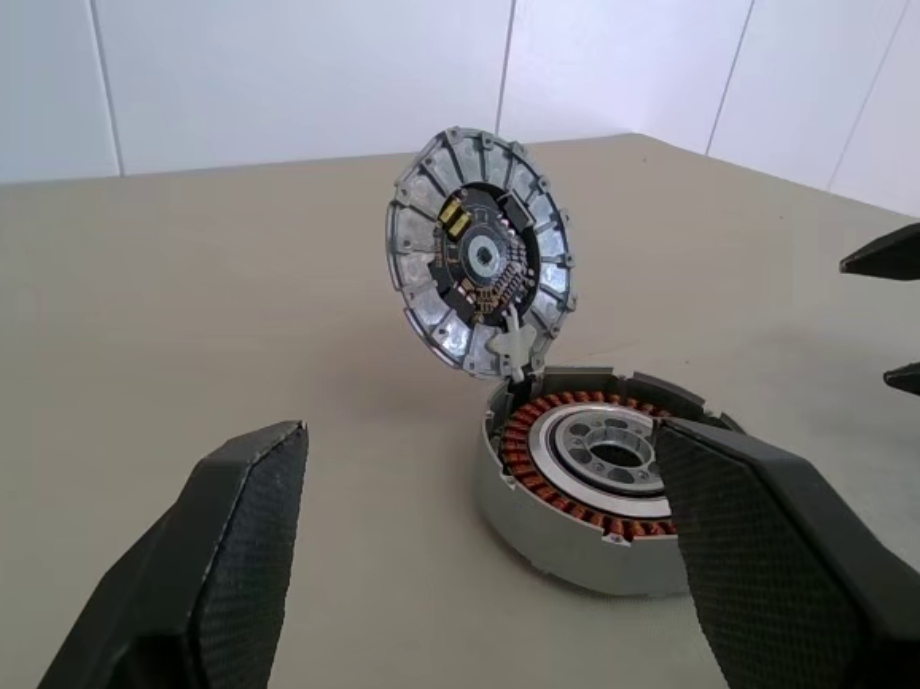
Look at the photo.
### how wide would u say the lid at (479, 258) is
A: 2.5 cm
B: 7.4 cm
C: 4.3 cm
D: 12.6 cm
B

